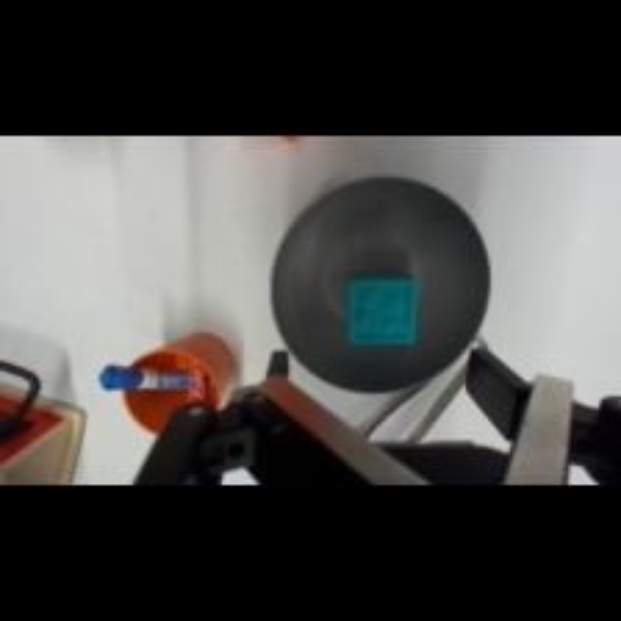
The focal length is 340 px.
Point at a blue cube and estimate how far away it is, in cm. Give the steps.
Position in the image: (378, 311)
Edges: (347, 311), (414, 311)
Span in the image = 414 - 347 = 67 px
True span ≈ 5.5 cm
Depth = focal length · true span / span in the image = 340 · 5.5 / 67 = 27.9 cm
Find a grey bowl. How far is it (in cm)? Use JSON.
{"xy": [309, 250], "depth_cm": 30.1}
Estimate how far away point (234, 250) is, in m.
0.319
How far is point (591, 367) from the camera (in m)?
0.338
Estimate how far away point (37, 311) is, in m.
0.334
